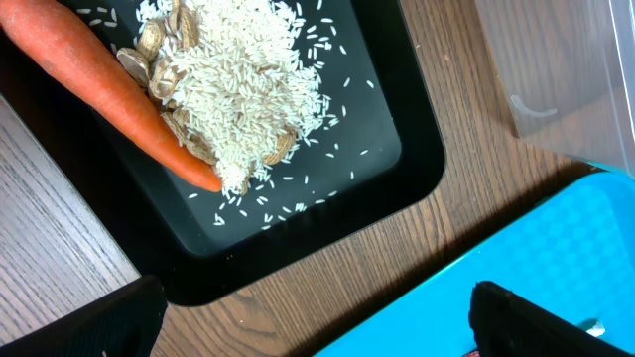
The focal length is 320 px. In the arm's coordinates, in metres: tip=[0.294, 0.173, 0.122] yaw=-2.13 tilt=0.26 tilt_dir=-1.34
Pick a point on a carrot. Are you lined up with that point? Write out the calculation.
Carrot: pixel (43, 26)
Going straight down, the gripper lands at: (283, 179)
Offset right in the image ≈ -0.110 m
Offset up in the image ≈ 0.086 m
Image right, in the arm's axes = (cos(yaw), sin(yaw)) = (cos(-2.13), sin(-2.13)) = (-0.531, -0.848)
Image up, in the arm's axes = (-sin(yaw), cos(yaw)) = (0.848, -0.531)
Move = offset right × image right + offset up × image up = -0.110 × (-0.531, -0.848) + 0.086 × (0.848, -0.531) = (0.131, 0.048) m
Target = tip + move = (0.294, 0.173) + (0.131, 0.048) = (0.425, 0.221) m
Length of the move = √(0.131² + 0.048²) = 0.140 m
Lined up (within 0.02 m)? 0.140 ≥ 0.02, so no
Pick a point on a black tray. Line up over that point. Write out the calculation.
Black tray: pixel (205, 258)
Going straight down, the gripper lands at: (283, 179)
Offset right in the image ≈ -0.055 m
Offset up in the image ≈ -0.054 m
Image right, in the arm's axes = (cos(yaw), sin(yaw)) = (cos(-2.13), sin(-2.13)) = (-0.531, -0.848)
Image up, in the arm's axes = (-sin(yaw), cos(yaw)) = (0.848, -0.531)
Move = offset right × image right + offset up × image up = -0.055 × (-0.531, -0.848) + (-0.054) × (0.848, -0.531) = (-0.017, 0.075) m
Target = tip + move = (0.294, 0.173) + (-0.017, 0.075) = (0.277, 0.248) m
Length of the move = √((-0.017)² + 0.075²) = 0.077 m
Lined up before moving (within 0.02 m)? 0.077 ≥ 0.02, so no
